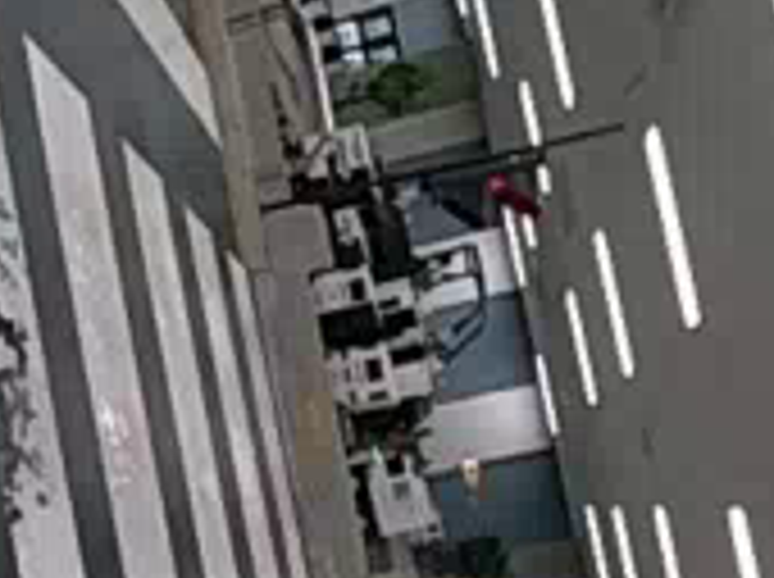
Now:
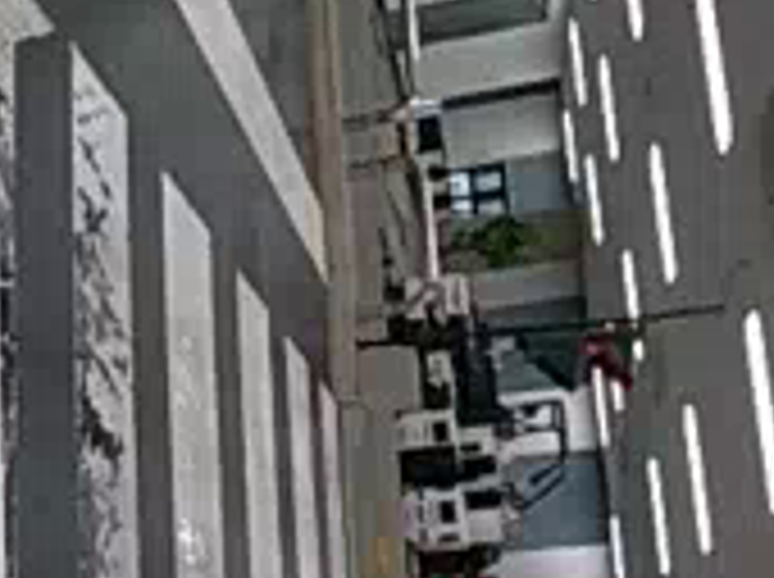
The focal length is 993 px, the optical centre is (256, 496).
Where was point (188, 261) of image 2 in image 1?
[68, 132]
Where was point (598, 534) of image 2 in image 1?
[525, 375]
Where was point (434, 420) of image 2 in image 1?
[349, 279]
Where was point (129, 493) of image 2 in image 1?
[40, 380]
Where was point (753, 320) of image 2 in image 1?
[653, 135]
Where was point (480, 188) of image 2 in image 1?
[369, 35]
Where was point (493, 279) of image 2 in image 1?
[393, 129]
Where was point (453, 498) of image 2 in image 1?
[377, 355]
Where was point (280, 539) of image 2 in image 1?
[206, 413]
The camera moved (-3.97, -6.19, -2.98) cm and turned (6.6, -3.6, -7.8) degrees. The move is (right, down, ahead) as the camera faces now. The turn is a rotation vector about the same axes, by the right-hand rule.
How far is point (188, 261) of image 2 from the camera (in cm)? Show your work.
Match in image 1: (68, 132)
Lens distortion: small
Corrected for the turn = (68, 132) rotated by (-6.6, 3.6, 7.8) degrees = (178, 242)
Parallax in y = 242 - 261 = -19 px
Pixels from centre = 242 - 496 = -254 px
Depth = (focal length * move down - pixels from centre * move ahead) / parallax = (993 * (-6.19) - (-254) * (-2.98)) / (-19) = (-6146.67 - 756.92) / (-19) = -6903.59 / (-19) = 363.3 cm
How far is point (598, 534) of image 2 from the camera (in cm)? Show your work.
Match in image 1: (525, 375)
Lens distortion: small
Corrected for the turn = (525, 375) rotated by (-6.6, 3.6, 7.8) degrees = (598, 531)
Parallax in y = 531 - 534 = -3 px, too small to triangulate
Estimated depth ~ 1454.9 cm
